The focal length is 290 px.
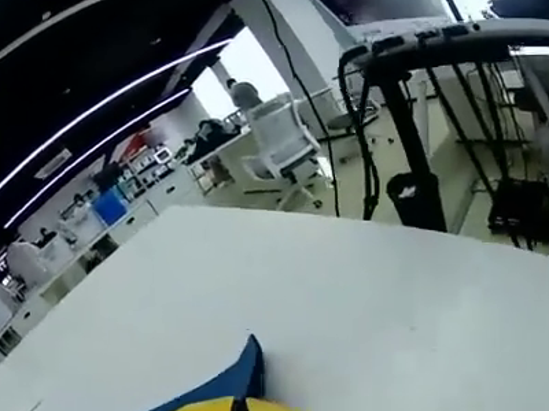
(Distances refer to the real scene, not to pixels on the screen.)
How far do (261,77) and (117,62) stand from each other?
7.676 ft

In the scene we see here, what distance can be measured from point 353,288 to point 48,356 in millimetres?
519

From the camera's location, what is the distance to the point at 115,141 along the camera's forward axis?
5424mm

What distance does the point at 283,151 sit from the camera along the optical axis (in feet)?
7.301

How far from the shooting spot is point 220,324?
221mm

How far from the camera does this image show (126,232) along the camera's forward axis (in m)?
1.957

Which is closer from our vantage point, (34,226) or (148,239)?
(148,239)

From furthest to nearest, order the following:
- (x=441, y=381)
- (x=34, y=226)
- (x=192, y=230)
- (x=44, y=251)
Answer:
(x=34, y=226) → (x=44, y=251) → (x=192, y=230) → (x=441, y=381)

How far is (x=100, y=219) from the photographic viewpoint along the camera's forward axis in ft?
6.525

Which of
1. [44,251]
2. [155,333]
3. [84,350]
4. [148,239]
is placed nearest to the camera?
[155,333]

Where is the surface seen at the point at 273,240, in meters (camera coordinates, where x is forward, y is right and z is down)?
(0.303, -0.001, 0.037)

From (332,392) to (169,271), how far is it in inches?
12.16

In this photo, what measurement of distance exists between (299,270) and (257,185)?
281.1 centimetres

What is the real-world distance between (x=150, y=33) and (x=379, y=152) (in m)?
3.676

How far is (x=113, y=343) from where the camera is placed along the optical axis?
0.276 meters

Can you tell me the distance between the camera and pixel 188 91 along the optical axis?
5668mm

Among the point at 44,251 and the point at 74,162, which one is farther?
the point at 74,162

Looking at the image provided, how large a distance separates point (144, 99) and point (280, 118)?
4.580 meters

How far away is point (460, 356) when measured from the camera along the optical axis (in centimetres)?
10.8

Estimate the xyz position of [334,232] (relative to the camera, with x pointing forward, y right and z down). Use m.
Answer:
(0.264, 0.056, 0.024)

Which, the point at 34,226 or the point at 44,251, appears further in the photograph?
the point at 34,226

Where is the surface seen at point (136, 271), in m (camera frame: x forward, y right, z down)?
(0.460, -0.244, 0.113)

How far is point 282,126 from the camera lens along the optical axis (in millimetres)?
2317
